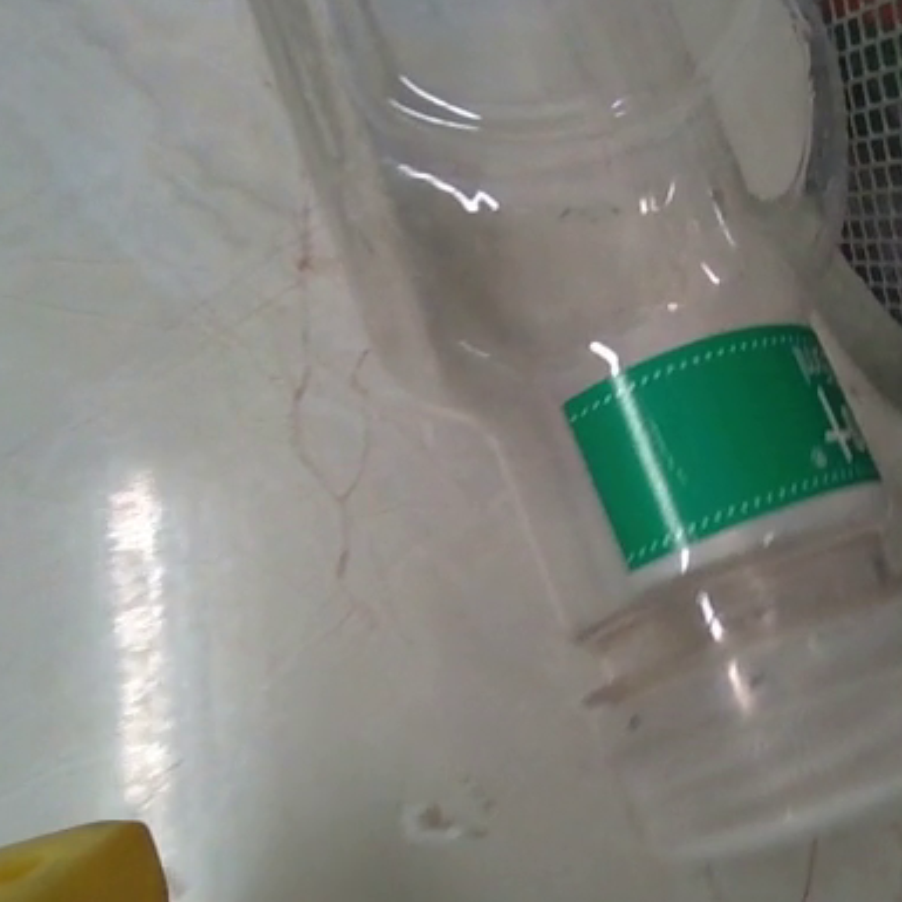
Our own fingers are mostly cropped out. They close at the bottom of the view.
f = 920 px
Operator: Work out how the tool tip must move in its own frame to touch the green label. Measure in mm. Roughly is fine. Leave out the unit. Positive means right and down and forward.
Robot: [+13, -41, +17]
